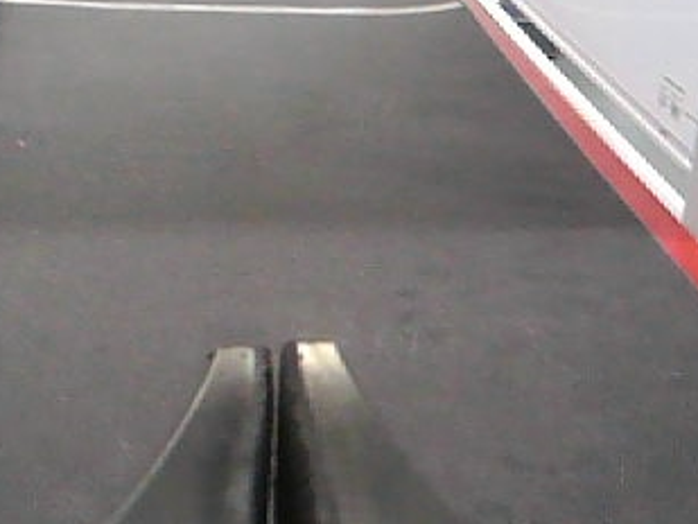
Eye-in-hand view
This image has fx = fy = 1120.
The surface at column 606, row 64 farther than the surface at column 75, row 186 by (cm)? Approximately 22.2 centimetres.
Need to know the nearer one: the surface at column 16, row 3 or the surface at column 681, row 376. Closer: the surface at column 681, row 376
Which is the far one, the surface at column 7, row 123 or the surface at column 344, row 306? The surface at column 7, row 123 sits farther back.
